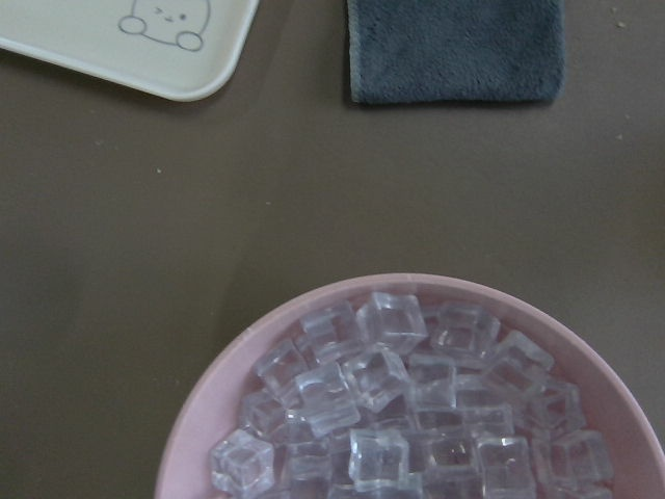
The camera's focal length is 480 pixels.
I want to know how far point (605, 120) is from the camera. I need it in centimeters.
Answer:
28.1 cm.
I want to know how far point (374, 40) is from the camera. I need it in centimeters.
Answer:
28.8 cm.
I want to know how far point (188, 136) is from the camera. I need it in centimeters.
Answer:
30.8 cm.
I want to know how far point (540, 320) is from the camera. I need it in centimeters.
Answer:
18.0 cm.
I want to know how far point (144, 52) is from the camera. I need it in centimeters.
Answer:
31.3 cm.
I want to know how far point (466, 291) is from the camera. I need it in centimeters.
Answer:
18.6 cm.
